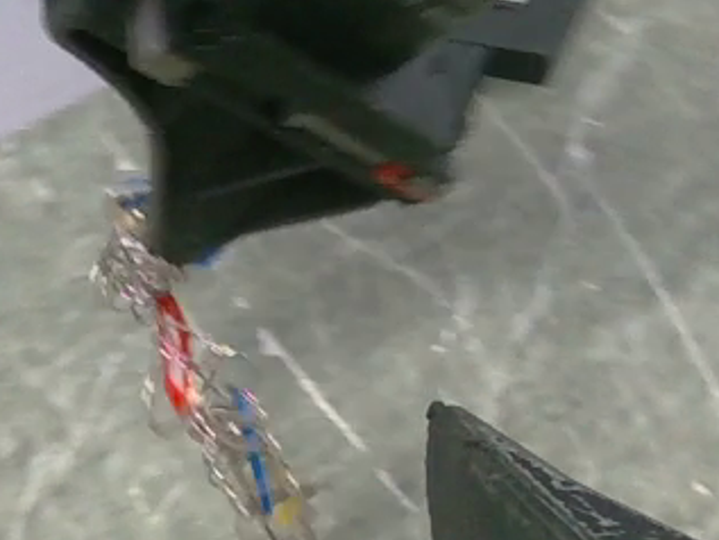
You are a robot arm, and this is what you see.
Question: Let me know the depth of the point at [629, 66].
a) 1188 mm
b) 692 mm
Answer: b

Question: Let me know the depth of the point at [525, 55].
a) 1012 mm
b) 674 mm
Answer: b

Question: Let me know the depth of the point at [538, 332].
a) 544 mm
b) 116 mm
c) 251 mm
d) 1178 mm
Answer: a

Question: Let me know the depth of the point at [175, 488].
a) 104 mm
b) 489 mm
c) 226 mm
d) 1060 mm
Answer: b

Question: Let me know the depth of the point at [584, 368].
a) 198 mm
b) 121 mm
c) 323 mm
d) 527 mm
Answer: d

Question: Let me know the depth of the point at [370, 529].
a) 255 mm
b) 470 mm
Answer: b

